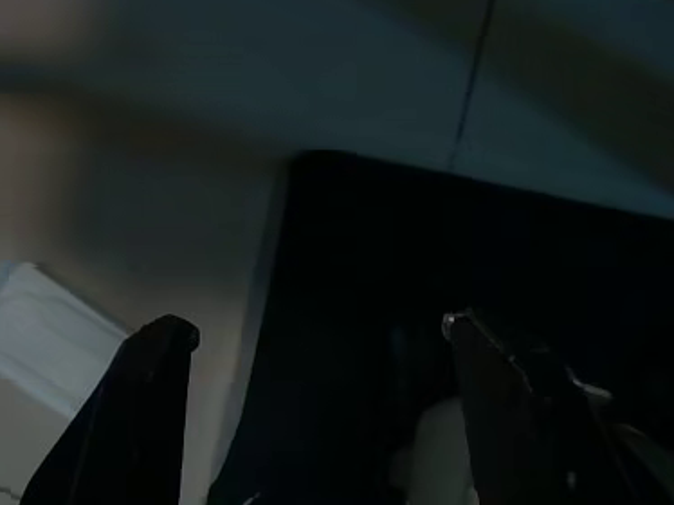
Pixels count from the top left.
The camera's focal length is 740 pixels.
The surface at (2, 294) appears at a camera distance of 0.658 m.
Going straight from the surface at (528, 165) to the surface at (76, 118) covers 0.414 m.
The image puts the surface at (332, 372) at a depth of 0.685 m.
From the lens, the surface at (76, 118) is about 0.655 m away.
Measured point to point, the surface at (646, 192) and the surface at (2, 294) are 0.594 m apart.
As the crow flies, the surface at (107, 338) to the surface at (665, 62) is 0.560 m.
